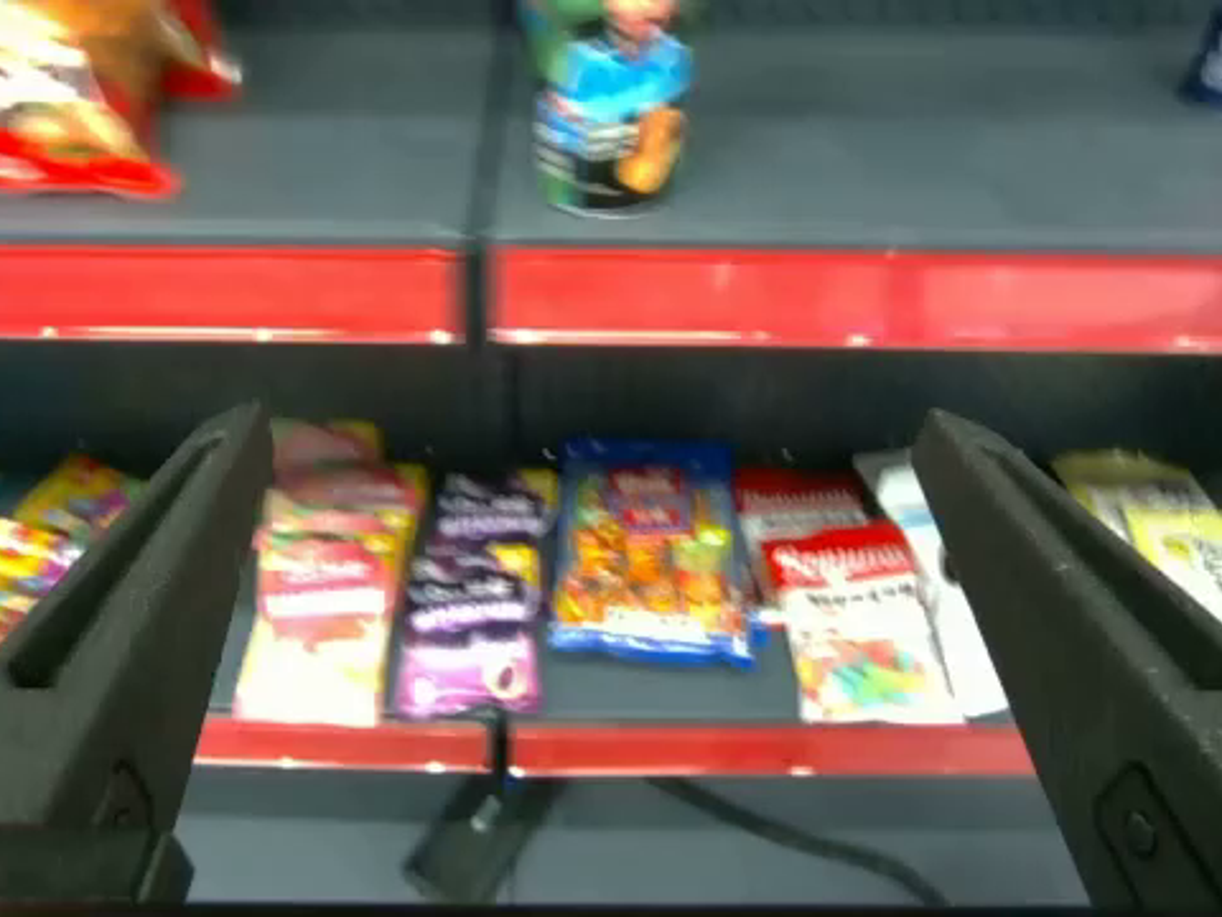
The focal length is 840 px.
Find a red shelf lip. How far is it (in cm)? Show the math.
Pixel: (658, 296)
Opposite edges: (920, 348), (921, 253)
Size in the image = √((921 - 920)² + (348 - 253)²) = 95 px
True size ≈ 3.9 cm
Distance from the camera = focal length × true size / size in the image = 840 × 3.9 / 95 = 34.5 cm
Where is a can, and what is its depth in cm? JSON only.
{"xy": [607, 42], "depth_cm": 32.0}
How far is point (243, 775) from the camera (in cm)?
96.1
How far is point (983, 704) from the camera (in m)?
0.651
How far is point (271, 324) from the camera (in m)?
0.363
